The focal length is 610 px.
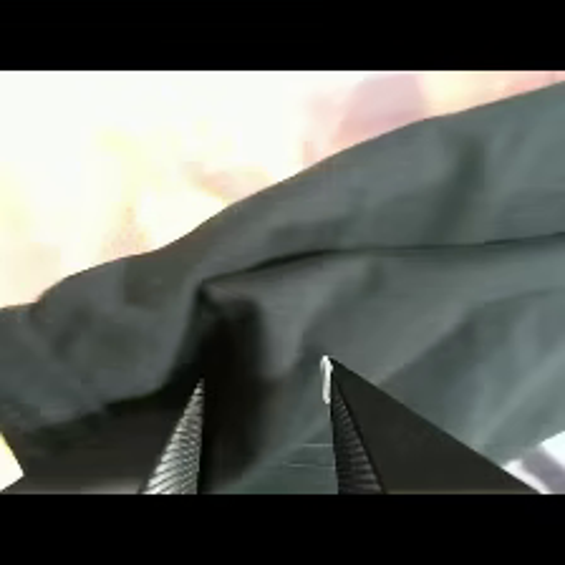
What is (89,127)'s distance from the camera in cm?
17.2

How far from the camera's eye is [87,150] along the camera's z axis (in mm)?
174

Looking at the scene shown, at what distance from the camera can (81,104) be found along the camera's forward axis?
16.9cm

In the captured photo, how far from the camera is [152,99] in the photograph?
7.00 inches

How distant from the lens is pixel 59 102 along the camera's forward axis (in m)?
0.17

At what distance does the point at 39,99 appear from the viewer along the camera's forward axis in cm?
16.4

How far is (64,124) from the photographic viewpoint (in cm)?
16.9

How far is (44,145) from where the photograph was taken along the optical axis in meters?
0.17
